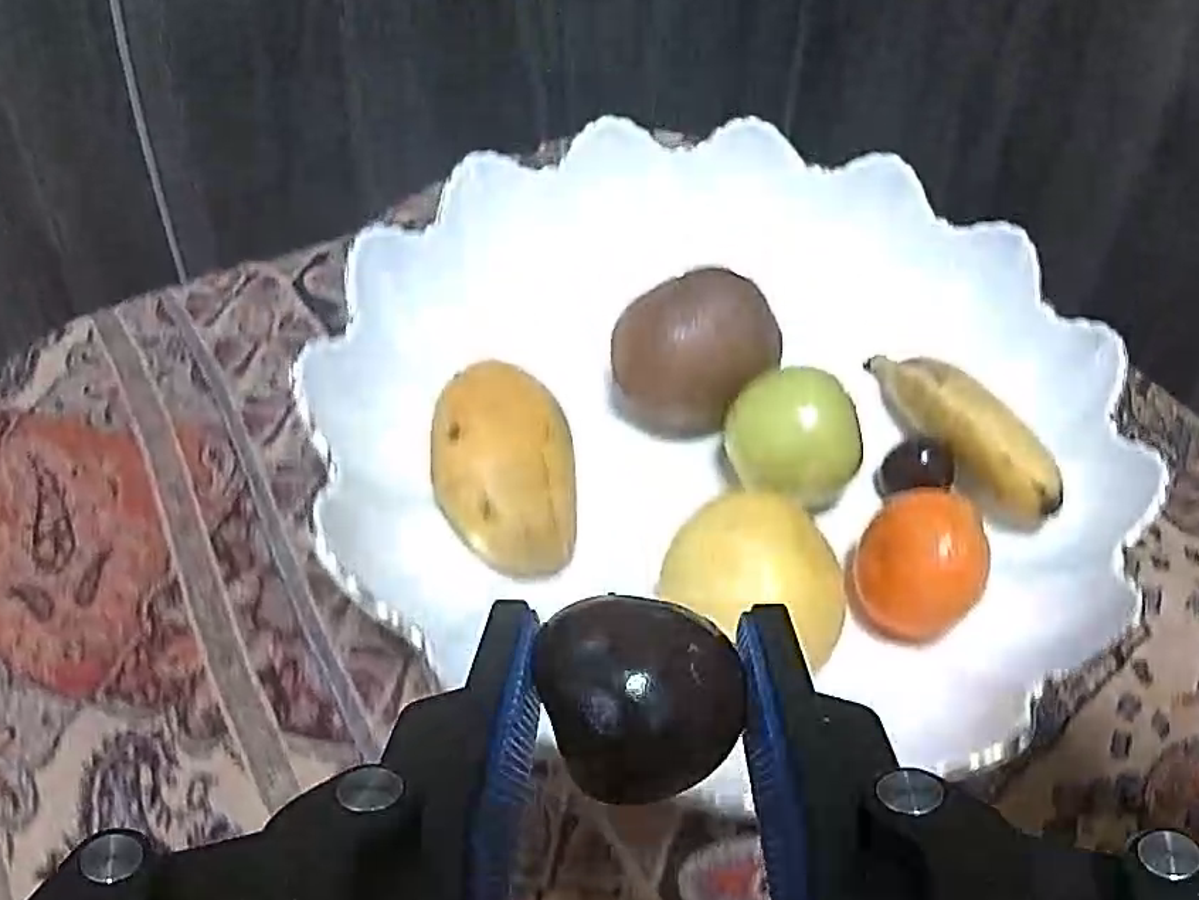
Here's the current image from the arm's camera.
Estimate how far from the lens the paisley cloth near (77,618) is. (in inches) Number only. 9.8
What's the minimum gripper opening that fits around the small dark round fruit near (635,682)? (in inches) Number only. 1.0
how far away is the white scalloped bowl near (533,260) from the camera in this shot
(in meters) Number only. 0.344
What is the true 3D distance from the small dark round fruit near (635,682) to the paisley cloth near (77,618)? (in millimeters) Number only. 247
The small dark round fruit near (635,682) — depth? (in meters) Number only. 0.102
